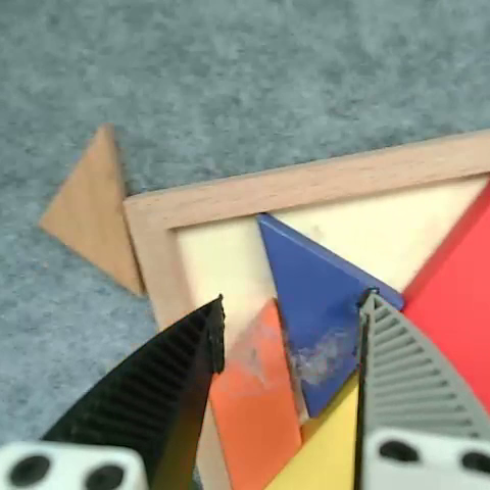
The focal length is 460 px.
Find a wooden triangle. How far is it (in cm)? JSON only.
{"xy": [83, 216], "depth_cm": 12.6}
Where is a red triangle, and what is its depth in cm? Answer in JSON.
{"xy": [466, 298], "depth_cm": 12.9}
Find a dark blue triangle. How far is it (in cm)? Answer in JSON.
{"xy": [321, 288], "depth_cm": 12.9}
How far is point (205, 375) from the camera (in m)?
0.114
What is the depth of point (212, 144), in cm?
12.8
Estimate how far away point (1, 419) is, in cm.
15.8
